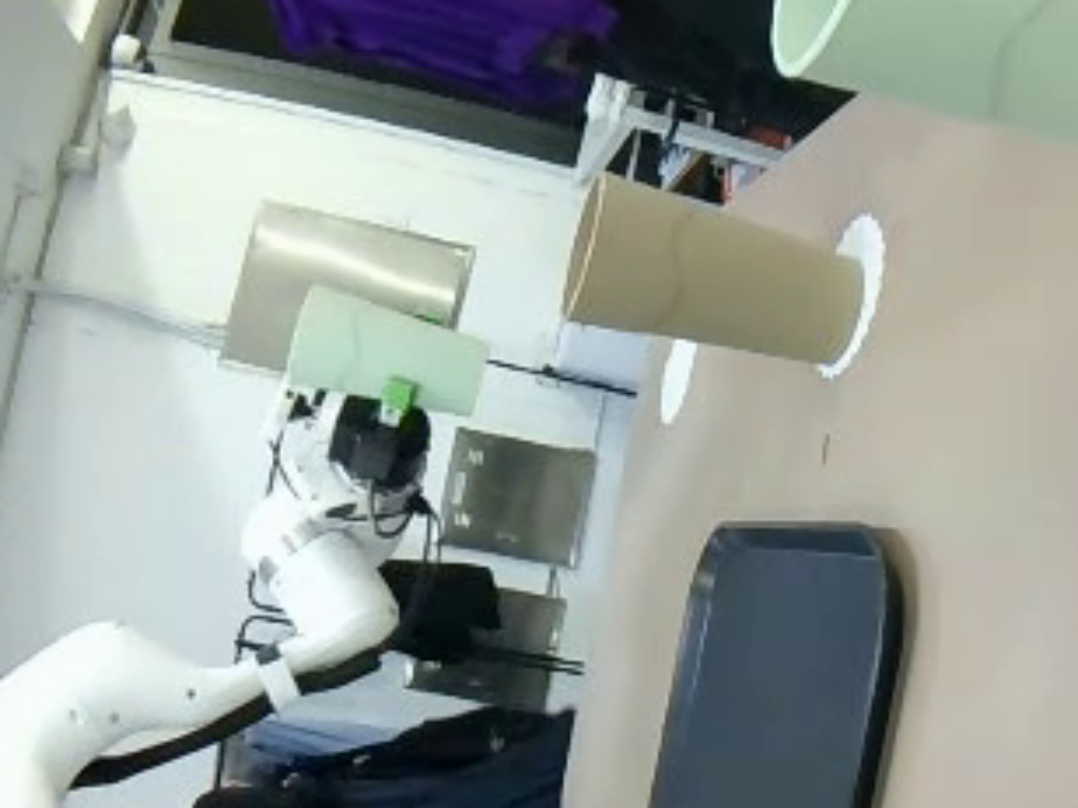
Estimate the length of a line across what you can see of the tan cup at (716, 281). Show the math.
Real size ~ 7.1 cm
Edges: (701, 341), (733, 216)
Apparent size = sqrt((733 - 701)**2 + (341 - 216)**2) = 129 px
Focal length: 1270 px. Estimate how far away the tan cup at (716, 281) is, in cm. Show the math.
Distance from the camera = focal length * real size / apparent size = 1270 * 7.1 / 129 = 69.9 cm
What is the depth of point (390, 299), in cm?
436.4
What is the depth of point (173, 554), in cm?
422.5
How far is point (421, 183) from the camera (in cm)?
441.8
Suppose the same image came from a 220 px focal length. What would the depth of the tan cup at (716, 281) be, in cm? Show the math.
Distance from the camera = focal length * real size / apparent size = 220 * 7.1 / 129 = 12.1 cm
